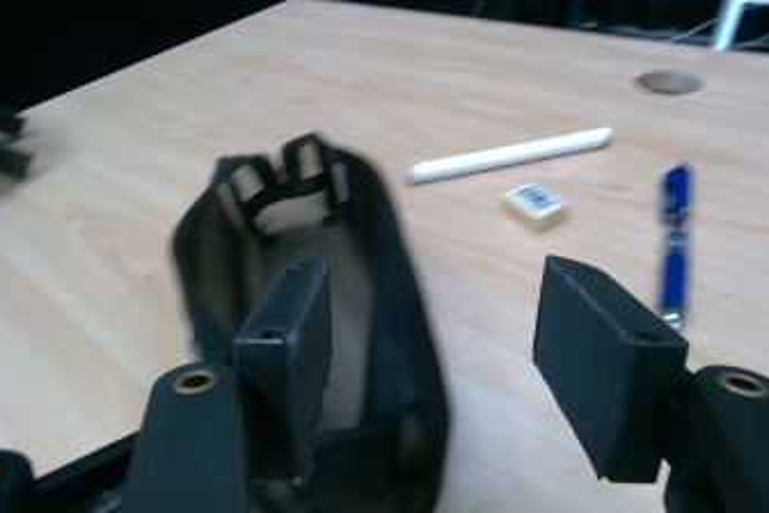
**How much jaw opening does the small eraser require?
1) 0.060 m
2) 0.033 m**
2) 0.033 m

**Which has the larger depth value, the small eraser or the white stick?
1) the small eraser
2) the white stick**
2) the white stick

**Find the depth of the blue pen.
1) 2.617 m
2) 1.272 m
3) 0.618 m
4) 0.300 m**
4) 0.300 m

